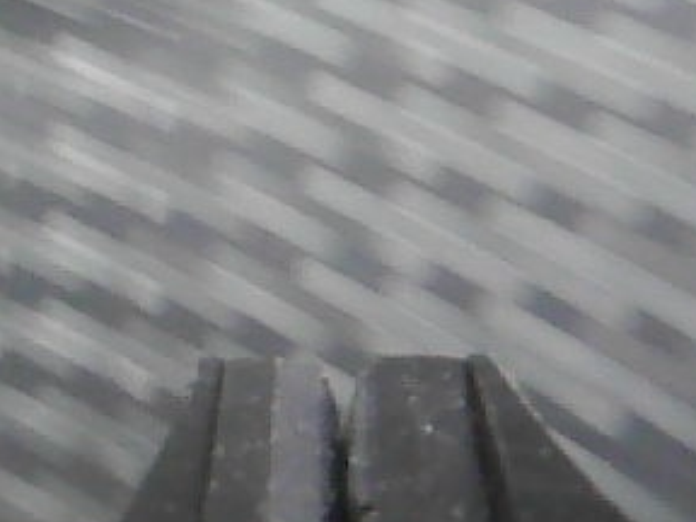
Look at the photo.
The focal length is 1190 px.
The distance from the camera to the point at [10, 484] is 244mm.
Of the point at [148, 482] and the point at [339, 276], the one in front from the camera's view is the point at [148, 482].
Checking the point at [209, 465] against the point at [658, 264], the farther from the camera turns out to be the point at [658, 264].
